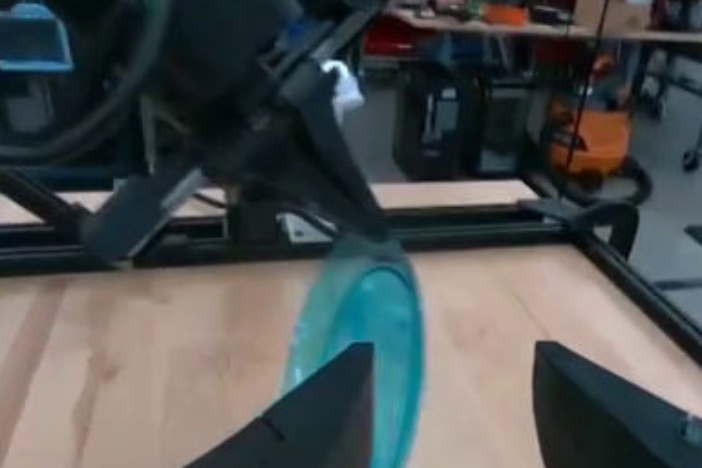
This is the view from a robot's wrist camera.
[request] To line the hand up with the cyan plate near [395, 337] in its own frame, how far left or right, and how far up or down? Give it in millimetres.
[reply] left: 10, down: 73
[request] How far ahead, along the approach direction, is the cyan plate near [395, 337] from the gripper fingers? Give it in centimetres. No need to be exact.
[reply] 15
